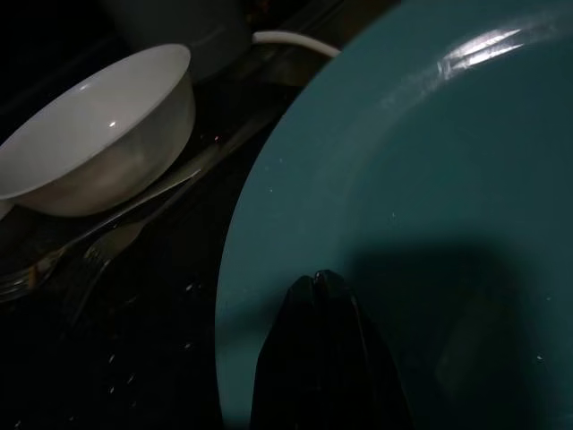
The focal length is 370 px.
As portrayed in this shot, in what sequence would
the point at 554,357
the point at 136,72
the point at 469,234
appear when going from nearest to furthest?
the point at 554,357, the point at 469,234, the point at 136,72

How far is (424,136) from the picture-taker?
0.390 feet

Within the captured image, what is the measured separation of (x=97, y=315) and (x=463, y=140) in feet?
0.539

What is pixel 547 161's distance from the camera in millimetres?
100

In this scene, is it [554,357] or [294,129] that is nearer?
[554,357]

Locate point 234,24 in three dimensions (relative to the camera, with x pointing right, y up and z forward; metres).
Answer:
(-0.049, 0.165, 0.316)

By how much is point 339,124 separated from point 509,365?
0.280 feet

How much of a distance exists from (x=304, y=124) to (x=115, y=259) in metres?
0.121

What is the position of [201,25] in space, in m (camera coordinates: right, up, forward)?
(-0.073, 0.157, 0.301)

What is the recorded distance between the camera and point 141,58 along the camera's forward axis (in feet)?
0.860

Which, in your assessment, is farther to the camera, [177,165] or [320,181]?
[177,165]

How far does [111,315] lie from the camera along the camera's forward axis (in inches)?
6.26

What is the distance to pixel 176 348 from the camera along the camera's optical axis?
5.38 inches

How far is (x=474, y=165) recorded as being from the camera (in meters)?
0.109

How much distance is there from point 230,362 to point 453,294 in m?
0.061

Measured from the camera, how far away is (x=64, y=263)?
0.195 m

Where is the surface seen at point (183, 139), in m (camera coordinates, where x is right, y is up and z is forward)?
(-0.065, 0.046, 0.222)

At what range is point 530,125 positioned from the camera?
0.106 metres

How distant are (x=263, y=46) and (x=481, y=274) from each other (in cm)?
27.8

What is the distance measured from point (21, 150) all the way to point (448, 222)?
28.5 cm

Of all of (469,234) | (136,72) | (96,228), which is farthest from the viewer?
(136,72)

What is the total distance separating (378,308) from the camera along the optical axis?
99 millimetres
